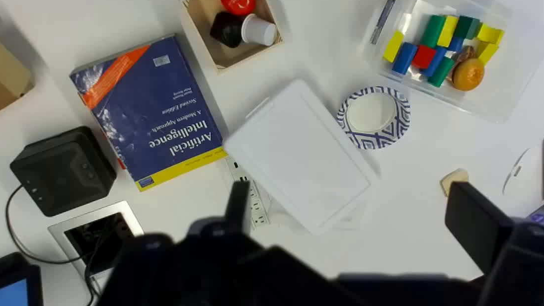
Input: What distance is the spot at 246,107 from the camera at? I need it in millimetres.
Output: 737 millimeters
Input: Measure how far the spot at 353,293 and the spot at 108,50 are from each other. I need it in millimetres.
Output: 661 millimeters
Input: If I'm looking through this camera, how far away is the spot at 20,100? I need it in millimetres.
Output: 638 millimeters
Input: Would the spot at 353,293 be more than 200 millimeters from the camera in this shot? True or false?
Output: false
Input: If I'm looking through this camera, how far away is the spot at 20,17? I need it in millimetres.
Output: 587 millimeters
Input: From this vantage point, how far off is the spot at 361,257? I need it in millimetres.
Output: 983 millimeters
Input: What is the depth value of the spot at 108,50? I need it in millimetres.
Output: 636 millimeters
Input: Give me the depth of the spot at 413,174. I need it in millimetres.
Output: 905 millimeters
